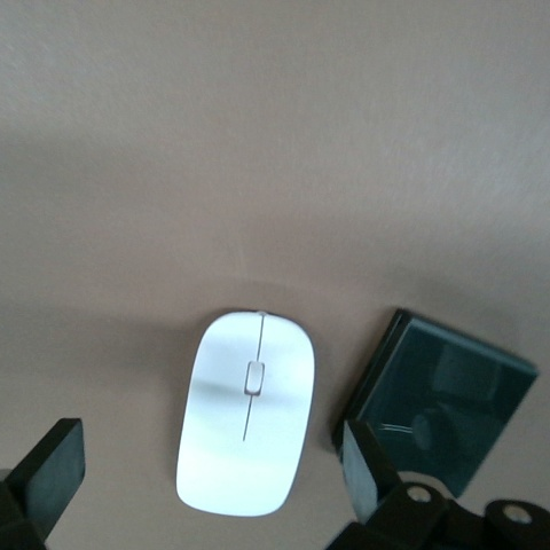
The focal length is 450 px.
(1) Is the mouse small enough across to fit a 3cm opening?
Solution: no
